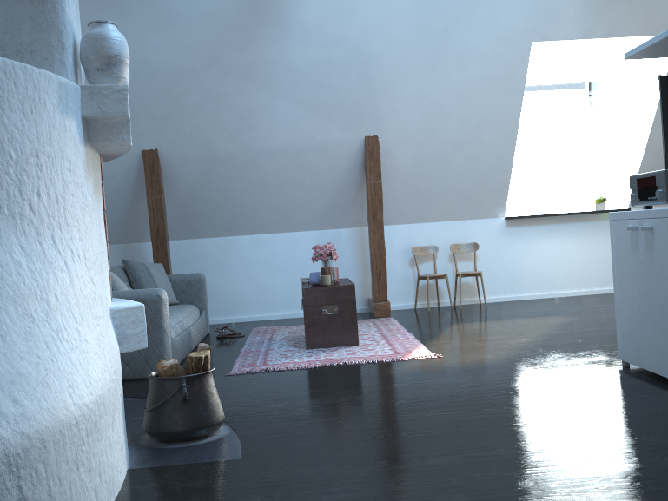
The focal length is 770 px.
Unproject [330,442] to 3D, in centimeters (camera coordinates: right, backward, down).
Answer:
(-1, -339, 84)

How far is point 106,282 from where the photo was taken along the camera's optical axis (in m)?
3.50

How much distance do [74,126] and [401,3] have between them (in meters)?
4.46

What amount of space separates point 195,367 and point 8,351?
1.37 meters

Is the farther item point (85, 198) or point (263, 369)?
point (263, 369)

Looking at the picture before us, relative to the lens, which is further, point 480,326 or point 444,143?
point 444,143

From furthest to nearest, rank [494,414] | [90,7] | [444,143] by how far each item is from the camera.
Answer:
[444,143] > [90,7] > [494,414]

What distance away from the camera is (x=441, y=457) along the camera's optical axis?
3.05 meters

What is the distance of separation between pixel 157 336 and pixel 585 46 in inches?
199

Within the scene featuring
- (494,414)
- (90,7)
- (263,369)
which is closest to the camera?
(494,414)

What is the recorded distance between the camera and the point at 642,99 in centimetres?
814

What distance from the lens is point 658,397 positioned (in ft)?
12.2

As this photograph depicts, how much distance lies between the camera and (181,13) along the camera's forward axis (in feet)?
22.3

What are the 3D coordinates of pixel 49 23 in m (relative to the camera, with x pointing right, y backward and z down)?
(-1.15, -3.15, -0.92)

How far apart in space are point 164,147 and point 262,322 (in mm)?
2121

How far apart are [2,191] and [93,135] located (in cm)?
77

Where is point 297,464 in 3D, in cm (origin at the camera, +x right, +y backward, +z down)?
(-15, -310, 86)

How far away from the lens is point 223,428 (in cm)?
381

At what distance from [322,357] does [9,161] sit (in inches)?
133

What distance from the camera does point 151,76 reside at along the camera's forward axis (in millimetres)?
7174

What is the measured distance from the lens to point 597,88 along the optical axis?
47.6 ft

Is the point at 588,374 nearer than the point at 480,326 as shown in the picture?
Yes

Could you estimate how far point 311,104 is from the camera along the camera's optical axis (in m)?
7.50
